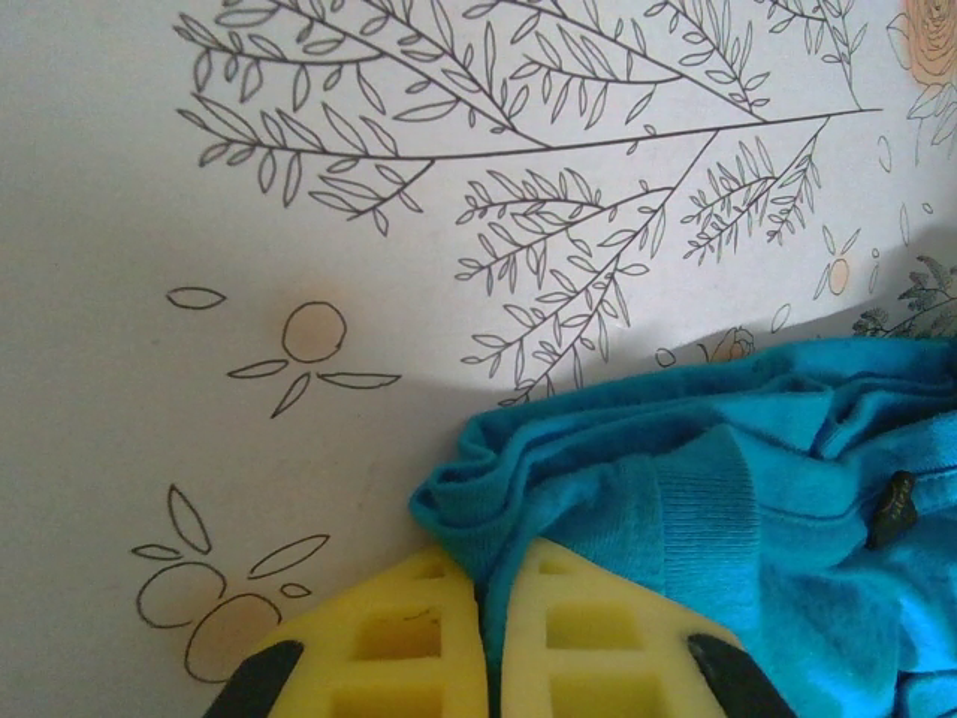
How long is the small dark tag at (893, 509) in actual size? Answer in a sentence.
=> A ruler laid along the small dark tag at (893, 509) would read about 1.8 centimetres.
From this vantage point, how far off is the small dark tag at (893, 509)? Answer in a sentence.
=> The small dark tag at (893, 509) sits 13.1 centimetres from the camera.
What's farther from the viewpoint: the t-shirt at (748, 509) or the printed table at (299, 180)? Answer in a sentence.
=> For the t-shirt at (748, 509) versus the printed table at (299, 180), the deeper object is the t-shirt.
